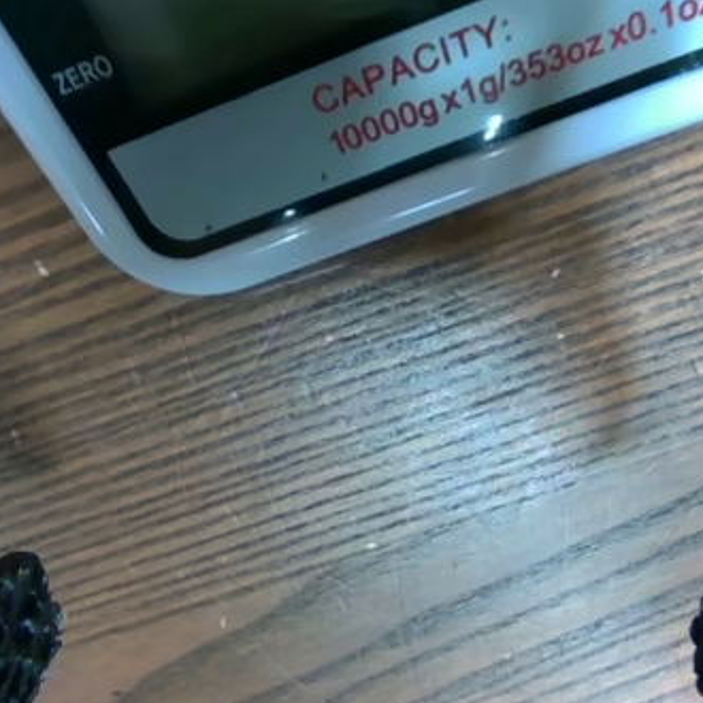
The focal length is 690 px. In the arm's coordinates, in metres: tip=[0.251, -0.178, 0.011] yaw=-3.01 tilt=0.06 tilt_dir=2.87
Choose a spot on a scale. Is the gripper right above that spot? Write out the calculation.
Scale: pixel (265, 111)
Where the gripper would land: (379, 493)
Error right in the picture ≈ -0.012 m
Error up in the picture ≈ 0.063 m
Picture right, in the arm's axes = (cos(yaw), sin(yaw)) = (cos(-3.01), sin(-3.01)) = (-0.991, -0.131)
Picture up, in the arm's axes = (-sin(yaw), cos(yaw)) = (0.131, -0.991)
Move = error right * picture right + error up * picture up = -0.012 * (-0.991, -0.131) + 0.063 * (0.131, -0.991) = (0.020, -0.061) m
New position = tip + move = (0.251, -0.178) + (0.020, -0.061) = (0.271, -0.239) m
Length of the move = sqrt(0.020^2 + (-0.061)^2) = 0.064 m
Lined up (within 0.02 m)? 0.064 >= 0.02, so no
